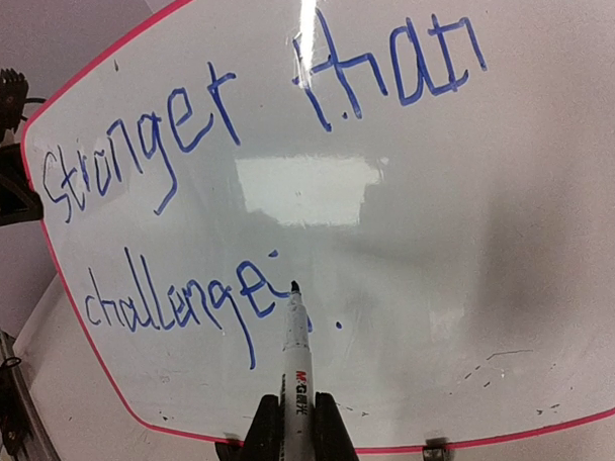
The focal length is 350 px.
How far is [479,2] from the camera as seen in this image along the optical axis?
0.128m

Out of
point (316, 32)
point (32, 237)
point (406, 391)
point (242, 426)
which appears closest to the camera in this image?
point (316, 32)

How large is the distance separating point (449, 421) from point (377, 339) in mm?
73

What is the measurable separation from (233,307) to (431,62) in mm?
174

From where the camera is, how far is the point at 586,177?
14.2cm

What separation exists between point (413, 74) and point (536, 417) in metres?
0.211

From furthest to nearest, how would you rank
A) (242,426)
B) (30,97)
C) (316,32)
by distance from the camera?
1. (30,97)
2. (242,426)
3. (316,32)

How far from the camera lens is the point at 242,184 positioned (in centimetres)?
19.1

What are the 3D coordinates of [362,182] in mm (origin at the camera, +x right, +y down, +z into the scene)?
(28, -24, 175)

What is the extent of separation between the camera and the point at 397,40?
0.477 feet

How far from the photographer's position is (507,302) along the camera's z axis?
0.163 metres

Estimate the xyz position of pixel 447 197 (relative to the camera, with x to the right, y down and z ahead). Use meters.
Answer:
(0.070, -0.016, 0.165)

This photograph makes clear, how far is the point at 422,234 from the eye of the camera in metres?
0.171

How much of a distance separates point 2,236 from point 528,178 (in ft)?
2.566

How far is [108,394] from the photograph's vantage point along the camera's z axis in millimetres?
348

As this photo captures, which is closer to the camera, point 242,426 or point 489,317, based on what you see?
point 489,317

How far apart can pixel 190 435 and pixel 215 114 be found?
239 millimetres

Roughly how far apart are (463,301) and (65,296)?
24.77 inches

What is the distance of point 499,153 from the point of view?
153 millimetres

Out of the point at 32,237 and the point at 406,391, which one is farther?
the point at 32,237

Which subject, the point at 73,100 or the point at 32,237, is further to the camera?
the point at 32,237

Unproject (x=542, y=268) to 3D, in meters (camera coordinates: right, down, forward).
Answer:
(0.125, 0.020, 0.155)

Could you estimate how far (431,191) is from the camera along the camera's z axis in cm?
16.7
